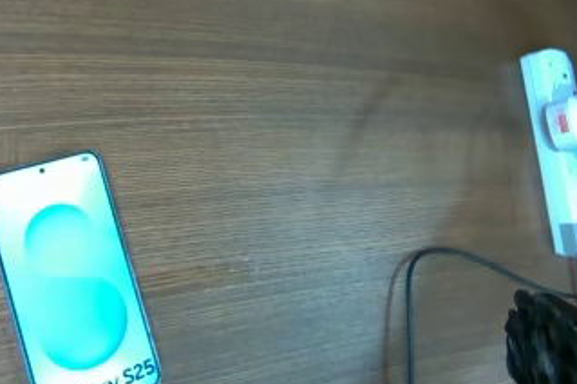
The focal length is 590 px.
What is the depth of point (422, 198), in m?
0.491
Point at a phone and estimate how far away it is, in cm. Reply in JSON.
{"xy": [49, 203], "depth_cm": 33.6}
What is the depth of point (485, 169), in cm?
53.9
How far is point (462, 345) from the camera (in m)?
0.479
